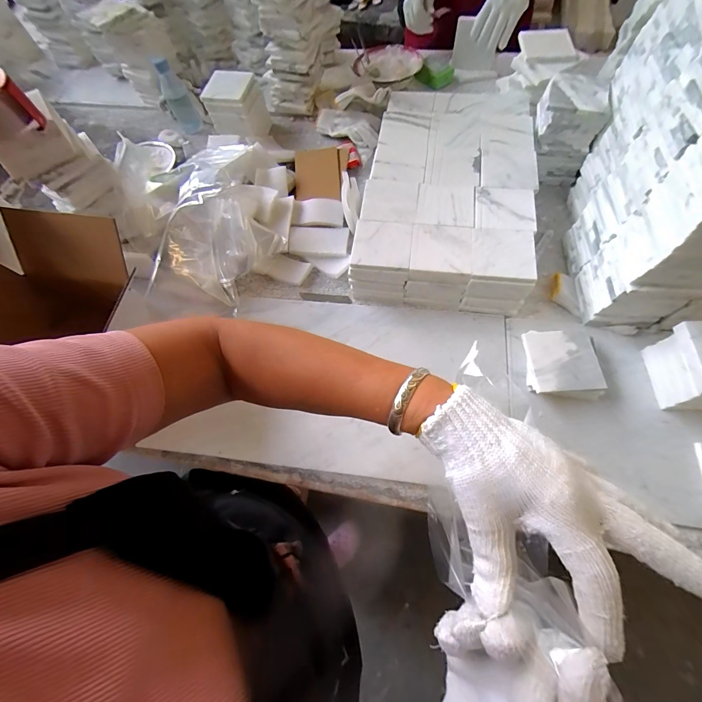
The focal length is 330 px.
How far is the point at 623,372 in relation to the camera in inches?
21.07

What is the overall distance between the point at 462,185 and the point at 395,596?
1.201 meters

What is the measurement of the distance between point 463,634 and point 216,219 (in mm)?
684

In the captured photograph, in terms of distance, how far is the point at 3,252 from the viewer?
0.502 meters

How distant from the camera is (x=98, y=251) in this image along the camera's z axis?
0.516 m

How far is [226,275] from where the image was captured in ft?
2.076

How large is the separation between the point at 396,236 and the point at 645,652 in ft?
5.365

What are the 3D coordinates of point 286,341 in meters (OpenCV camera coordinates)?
(-0.055, -0.008, 0.286)

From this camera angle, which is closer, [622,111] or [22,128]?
[22,128]

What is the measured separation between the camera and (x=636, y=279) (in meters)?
0.457

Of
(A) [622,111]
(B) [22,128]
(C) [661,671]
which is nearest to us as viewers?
(B) [22,128]

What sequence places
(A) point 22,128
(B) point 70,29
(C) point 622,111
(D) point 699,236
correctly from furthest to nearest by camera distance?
(B) point 70,29
(C) point 622,111
(A) point 22,128
(D) point 699,236

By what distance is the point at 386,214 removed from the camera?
0.590m

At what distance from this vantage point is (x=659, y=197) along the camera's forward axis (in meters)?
0.430

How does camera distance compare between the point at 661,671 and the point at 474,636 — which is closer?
the point at 474,636

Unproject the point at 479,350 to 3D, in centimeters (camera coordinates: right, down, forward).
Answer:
(21.3, 0.0, 55.5)

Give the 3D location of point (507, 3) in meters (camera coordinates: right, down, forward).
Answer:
(0.311, -0.690, 0.665)

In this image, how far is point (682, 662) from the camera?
3.596 ft

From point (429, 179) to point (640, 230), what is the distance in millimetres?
330

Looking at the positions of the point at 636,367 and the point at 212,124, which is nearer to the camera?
the point at 636,367

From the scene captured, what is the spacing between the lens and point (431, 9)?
73.5 centimetres

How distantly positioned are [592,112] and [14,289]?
1.003 meters

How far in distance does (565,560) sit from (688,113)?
0.514 meters
